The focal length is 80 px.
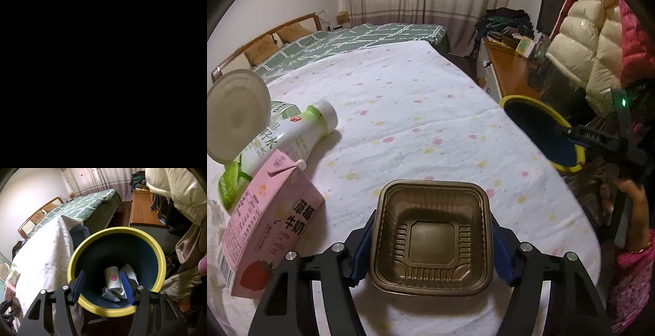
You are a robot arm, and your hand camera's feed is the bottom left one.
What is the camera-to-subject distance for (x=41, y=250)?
0.212 m

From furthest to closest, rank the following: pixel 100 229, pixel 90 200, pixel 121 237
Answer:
pixel 90 200, pixel 100 229, pixel 121 237

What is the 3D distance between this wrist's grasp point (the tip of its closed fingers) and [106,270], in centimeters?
19.6

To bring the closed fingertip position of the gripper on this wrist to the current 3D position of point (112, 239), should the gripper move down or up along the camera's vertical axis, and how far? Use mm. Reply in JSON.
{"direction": "up", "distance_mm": 78}

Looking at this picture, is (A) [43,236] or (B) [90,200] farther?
(B) [90,200]

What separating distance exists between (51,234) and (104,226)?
938mm

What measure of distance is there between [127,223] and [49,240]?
5.126 ft

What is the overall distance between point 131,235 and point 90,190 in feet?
10.372

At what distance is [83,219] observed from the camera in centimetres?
71.2

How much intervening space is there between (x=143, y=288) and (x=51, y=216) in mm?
2401

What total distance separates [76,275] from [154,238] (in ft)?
1.670

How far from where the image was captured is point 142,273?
25.0 cm

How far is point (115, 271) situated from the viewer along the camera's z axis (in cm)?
31.1

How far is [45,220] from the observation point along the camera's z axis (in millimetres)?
1593

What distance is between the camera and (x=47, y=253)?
0.185 metres

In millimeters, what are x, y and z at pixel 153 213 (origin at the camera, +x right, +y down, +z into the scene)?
(383, -293, 454)

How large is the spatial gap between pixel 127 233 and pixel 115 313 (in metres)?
0.211

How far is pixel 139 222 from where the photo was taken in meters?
0.430

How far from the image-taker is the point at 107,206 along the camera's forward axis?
1.153 meters

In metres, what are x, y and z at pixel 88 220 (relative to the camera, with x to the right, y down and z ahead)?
(-0.149, -0.352, 0.796)

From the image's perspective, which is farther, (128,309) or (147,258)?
(147,258)

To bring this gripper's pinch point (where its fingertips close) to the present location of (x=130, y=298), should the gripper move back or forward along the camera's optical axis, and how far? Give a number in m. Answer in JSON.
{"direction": "back", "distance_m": 0.062}

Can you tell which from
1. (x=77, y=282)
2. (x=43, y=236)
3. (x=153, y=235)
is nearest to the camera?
(x=77, y=282)

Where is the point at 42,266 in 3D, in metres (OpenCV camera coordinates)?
(-0.155, 0.035, 0.159)

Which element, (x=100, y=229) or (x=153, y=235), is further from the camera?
(x=100, y=229)

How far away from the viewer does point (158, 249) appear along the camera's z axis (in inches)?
5.91

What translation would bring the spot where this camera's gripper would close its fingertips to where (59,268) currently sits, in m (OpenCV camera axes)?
(-0.115, 0.006, 0.057)
